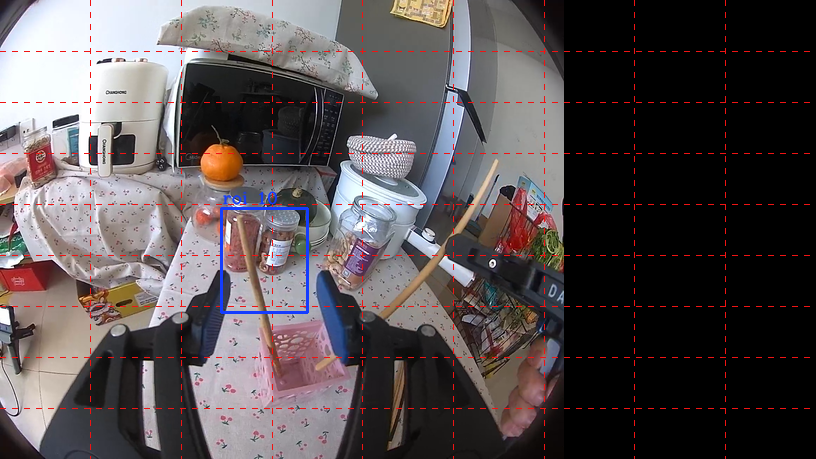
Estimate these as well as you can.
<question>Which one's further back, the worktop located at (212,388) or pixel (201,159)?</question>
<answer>pixel (201,159)</answer>
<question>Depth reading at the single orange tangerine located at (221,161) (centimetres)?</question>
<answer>~37.9cm</answer>
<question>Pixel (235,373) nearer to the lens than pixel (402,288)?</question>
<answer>yes</answer>
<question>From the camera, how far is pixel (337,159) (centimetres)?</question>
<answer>~78.6cm</answer>
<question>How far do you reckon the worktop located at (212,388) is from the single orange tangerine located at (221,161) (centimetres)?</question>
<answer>~36.3cm</answer>
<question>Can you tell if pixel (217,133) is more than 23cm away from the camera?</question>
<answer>yes</answer>
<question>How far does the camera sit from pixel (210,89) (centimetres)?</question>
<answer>~38.5cm</answer>
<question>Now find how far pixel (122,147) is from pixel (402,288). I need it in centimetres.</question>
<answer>~72.5cm</answer>
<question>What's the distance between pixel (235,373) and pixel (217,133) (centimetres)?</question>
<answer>~45.5cm</answer>
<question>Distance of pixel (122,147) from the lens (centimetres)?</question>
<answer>~39.8cm</answer>
